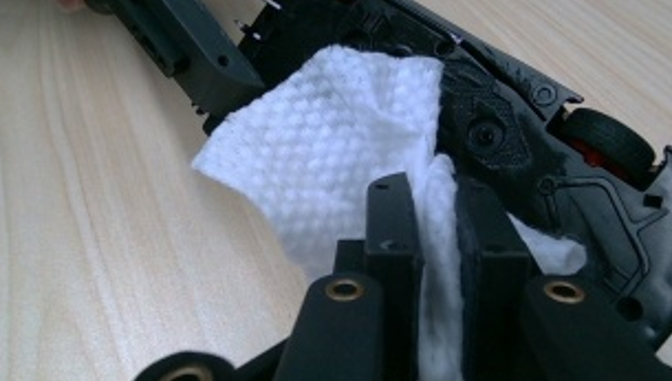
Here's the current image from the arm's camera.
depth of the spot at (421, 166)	93 millimeters
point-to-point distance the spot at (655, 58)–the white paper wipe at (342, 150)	171 millimeters
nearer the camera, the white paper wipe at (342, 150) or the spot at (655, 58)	the white paper wipe at (342, 150)
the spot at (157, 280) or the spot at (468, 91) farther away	the spot at (157, 280)
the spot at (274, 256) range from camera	152 millimeters
